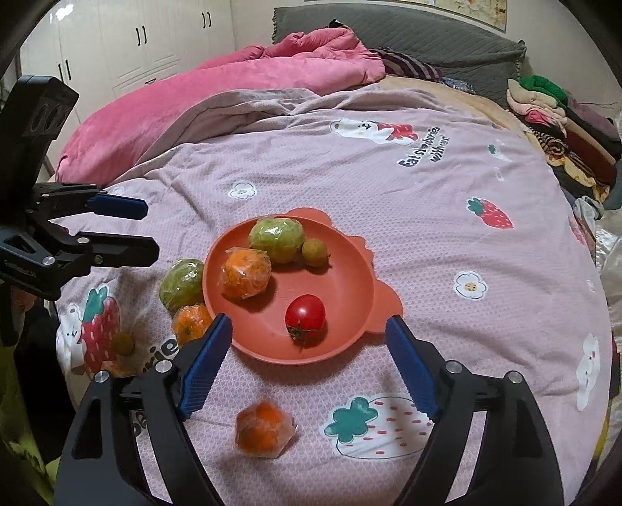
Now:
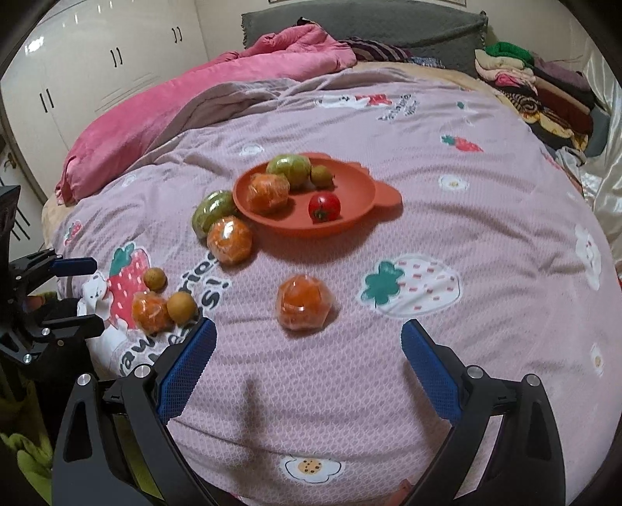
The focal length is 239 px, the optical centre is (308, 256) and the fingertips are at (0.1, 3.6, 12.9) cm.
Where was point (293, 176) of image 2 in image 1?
[278, 253]
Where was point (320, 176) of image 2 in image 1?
[313, 256]
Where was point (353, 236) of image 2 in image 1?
[332, 362]
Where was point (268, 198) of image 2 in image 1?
[242, 290]
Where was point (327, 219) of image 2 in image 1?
[304, 339]
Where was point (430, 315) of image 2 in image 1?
[391, 461]
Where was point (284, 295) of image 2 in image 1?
[240, 432]
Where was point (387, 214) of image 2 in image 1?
[378, 337]
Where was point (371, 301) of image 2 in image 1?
[333, 436]
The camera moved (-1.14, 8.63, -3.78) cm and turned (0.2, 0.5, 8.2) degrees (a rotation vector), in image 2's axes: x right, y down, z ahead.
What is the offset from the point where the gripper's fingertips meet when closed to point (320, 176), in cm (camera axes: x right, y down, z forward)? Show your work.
Match in image 1: (313, 256)
Lens distortion: small
With the camera's turn undone = (313, 256) rotated by (-0.2, -0.5, -8.2) degrees = (311, 256)
Parallax in y = 256 − 176 = 80 px
Pixels from centre = 256 − 256 = 0 px
Depth = (focal length × move down − pixels from centre × move ahead) / parallax = (239 × 8.63 − 0 × (-3.78)) / 80 = (2062.57 − 0) / 80 = 2062.57 / 80 = 25.8 cm
Right of the camera ≈ 1.4 cm
Down from the camera ≈ -9.0 cm
Offset = (right, down, depth) − fingertips = (1.4, -9.0, 25.8) − (0.1, 3.6, 12.9) = (1.3, -12.6, 12.9) cm
Between the fingers? no
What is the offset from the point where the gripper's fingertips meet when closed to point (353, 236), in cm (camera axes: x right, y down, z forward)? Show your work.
Match in image 1: (332, 362)
Lens distortion: small
With the camera's turn undone = (332, 362) rotated by (-0.2, -0.5, -8.2) degrees = (345, 359)
Parallax in y = 359 − 236 = 123 px
Pixels from centre = 359 − 256 = 103 px
Depth = (focal length × move down − pixels from centre × move ahead) / parallax = (239 × 8.63 − 103 × (-3.78)) / 123 = (2062.57 − (-389.34)) / 123 = 2451.91 / 123 = 19.9 cm
Right of the camera = (x − centre x) × depth / focal length = (353 − 308) × 19.9 / 239 = 3.7 cm
Down from the camera = (y − centre y) × depth / focal length = (236 − 256) × 19.9 / 239 = -1.7 cm
Offset = (right, down, depth) − fingertips = (3.7, -1.7, 19.9) − (0.1, 3.6, 12.9) = (3.6, -5.3, 7.0) cm
Between the fingers? no
